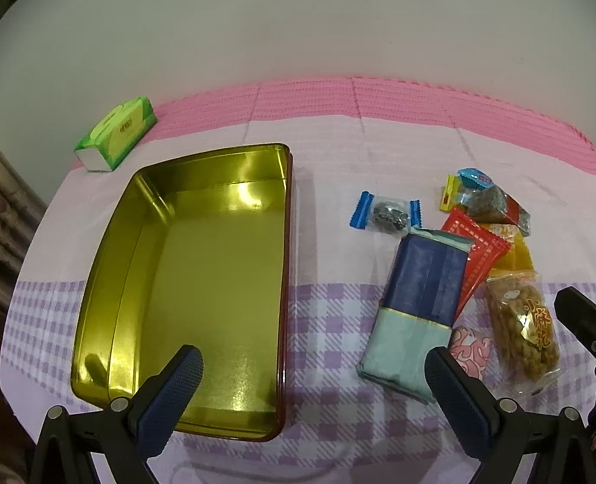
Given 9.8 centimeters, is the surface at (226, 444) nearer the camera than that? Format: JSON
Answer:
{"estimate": false}
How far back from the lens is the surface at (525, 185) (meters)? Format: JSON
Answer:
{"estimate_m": 0.252}
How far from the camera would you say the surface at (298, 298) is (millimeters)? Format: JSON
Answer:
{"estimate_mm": 202}
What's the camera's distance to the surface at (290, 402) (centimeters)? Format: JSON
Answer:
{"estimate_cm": 15.9}
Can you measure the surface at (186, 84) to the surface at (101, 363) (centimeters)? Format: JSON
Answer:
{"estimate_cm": 48.7}
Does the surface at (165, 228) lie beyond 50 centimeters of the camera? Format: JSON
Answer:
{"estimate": false}
